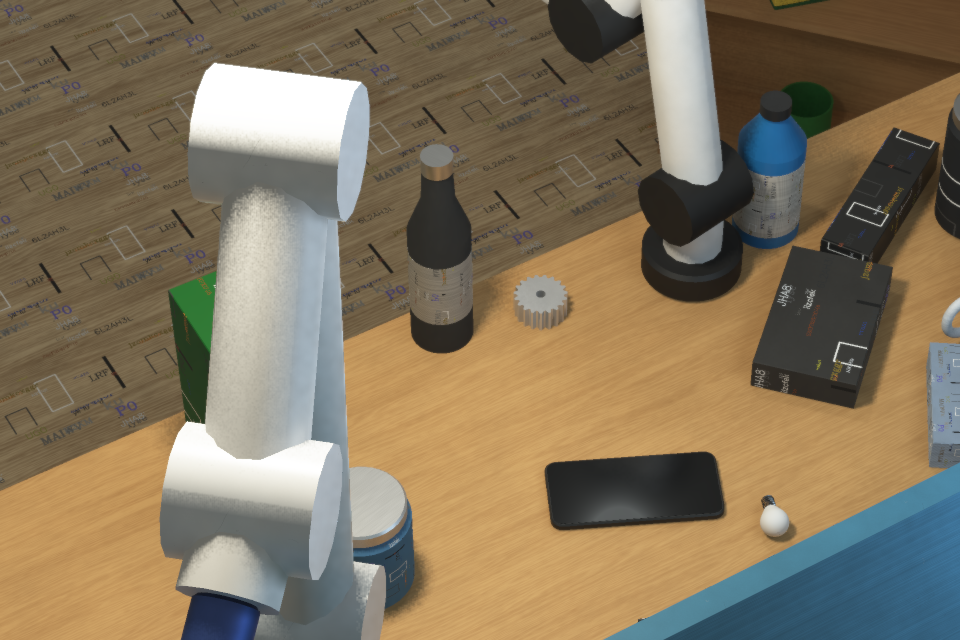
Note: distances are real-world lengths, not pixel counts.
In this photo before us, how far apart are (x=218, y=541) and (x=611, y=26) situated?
0.840 meters

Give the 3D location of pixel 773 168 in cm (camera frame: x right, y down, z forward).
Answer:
(28.0, -14.5, 264.6)

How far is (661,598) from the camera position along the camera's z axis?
2434 millimetres

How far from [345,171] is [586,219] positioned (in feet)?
7.232

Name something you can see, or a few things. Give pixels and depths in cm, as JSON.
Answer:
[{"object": "bottle", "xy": [439, 259], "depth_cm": 254.2}, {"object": "bulb", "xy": [773, 518], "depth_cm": 246.2}]

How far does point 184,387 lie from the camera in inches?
97.45

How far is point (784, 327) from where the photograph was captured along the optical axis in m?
2.608

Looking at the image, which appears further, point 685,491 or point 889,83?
point 889,83

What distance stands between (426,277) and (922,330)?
0.483m

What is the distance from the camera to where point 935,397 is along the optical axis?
2544 mm

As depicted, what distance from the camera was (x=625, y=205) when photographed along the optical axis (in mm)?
4063

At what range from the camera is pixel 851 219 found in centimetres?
269.9

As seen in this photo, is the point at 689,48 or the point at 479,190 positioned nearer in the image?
the point at 689,48

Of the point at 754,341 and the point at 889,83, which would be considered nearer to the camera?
the point at 754,341

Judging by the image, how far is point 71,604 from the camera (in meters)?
2.437

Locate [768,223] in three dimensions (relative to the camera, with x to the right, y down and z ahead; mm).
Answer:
(281, -94, 2700)

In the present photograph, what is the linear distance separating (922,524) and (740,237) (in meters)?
0.874

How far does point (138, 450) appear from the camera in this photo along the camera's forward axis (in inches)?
100.70
